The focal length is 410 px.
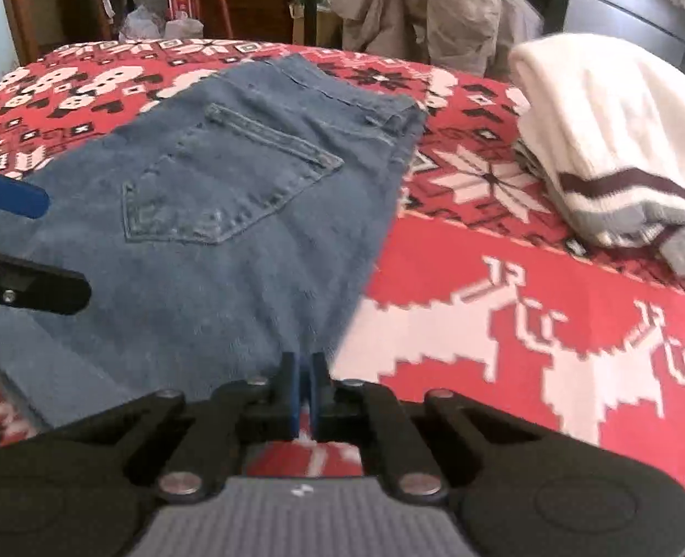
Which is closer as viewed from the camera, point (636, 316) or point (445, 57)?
point (636, 316)

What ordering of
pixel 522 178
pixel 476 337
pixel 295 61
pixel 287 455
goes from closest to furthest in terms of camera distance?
pixel 287 455
pixel 476 337
pixel 522 178
pixel 295 61

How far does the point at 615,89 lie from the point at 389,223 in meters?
0.222

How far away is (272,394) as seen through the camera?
0.096 metres

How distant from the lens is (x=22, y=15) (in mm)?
1109

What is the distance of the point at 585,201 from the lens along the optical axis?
238mm

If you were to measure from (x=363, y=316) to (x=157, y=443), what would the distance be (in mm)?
137

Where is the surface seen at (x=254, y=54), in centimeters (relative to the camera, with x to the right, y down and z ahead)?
(-10.4, -27.9, 44.1)

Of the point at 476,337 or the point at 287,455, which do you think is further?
the point at 476,337

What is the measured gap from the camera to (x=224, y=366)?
159 millimetres

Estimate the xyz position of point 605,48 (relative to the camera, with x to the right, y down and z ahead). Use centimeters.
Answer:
(22.8, -18.7, 24.6)

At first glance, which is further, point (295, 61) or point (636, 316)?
point (295, 61)

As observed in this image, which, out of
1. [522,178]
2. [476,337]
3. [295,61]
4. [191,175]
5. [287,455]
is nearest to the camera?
[287,455]

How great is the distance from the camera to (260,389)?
95 millimetres

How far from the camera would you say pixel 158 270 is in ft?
0.617

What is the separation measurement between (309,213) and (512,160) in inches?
7.61

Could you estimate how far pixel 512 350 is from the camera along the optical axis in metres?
0.188

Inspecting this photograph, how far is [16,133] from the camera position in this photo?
303mm

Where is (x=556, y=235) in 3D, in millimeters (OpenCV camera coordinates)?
(146, -27, 247)

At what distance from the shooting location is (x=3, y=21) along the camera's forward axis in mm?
1048

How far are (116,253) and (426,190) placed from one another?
0.199m

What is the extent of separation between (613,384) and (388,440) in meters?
0.175

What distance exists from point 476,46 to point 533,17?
541mm
